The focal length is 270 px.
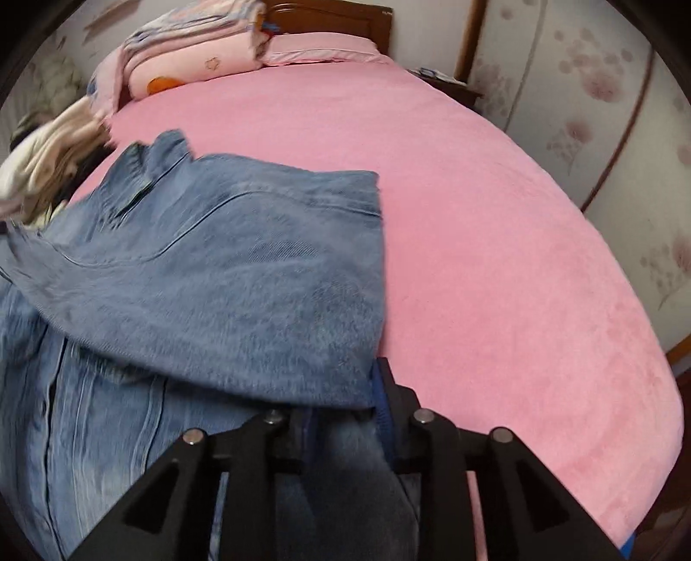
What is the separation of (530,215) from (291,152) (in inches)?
11.91

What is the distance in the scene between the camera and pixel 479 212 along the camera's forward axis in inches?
9.43

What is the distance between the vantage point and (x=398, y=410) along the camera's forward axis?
0.266ft

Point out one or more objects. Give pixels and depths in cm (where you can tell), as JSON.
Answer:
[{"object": "bed sheet", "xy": [496, 237], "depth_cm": 21.8}, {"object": "denim jacket", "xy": [242, 276], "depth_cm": 12.9}, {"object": "pink pillow", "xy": [319, 49]}, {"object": "headboard", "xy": [337, 17]}]

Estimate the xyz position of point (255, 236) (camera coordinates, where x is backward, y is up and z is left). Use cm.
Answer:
(-14.6, 3.5, 5.3)

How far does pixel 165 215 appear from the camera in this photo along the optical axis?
0.194 meters

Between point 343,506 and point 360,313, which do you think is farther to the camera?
point 360,313

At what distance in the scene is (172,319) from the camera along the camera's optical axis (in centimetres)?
11.8

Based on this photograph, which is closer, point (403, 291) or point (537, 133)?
point (403, 291)

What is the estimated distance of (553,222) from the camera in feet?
0.837

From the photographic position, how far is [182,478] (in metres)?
0.046

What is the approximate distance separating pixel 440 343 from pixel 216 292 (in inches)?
5.15

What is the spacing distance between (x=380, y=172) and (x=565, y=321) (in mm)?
238

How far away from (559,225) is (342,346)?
33.2 cm

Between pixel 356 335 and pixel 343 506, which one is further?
pixel 356 335

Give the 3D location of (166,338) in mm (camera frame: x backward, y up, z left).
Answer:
(-109, -20, 90)

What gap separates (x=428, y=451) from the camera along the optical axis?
0.063 m

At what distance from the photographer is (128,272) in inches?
6.11
